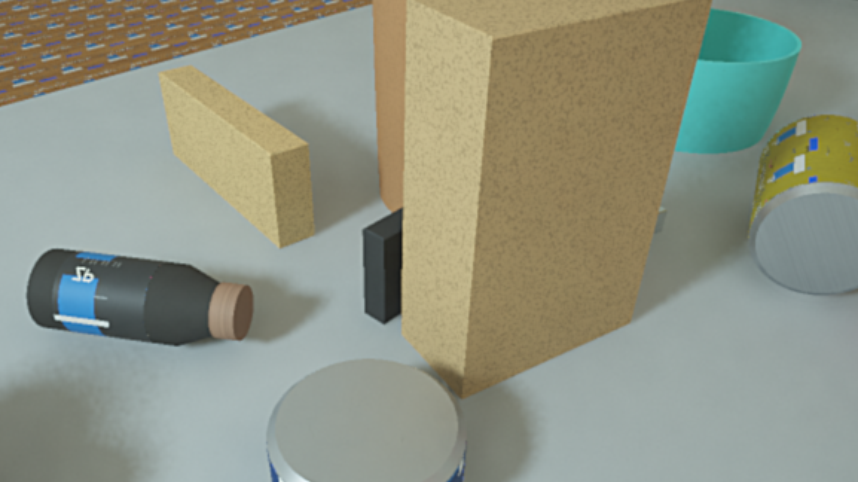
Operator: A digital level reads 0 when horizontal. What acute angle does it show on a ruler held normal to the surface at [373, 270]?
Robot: ~0°
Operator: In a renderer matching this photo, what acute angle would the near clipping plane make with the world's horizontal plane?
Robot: ~57°
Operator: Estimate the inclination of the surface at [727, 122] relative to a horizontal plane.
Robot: ~84°
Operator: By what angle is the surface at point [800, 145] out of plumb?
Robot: ~57°
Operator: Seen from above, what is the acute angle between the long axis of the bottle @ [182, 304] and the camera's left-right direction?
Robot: ~9°
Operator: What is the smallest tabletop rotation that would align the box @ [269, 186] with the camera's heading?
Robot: ~41°
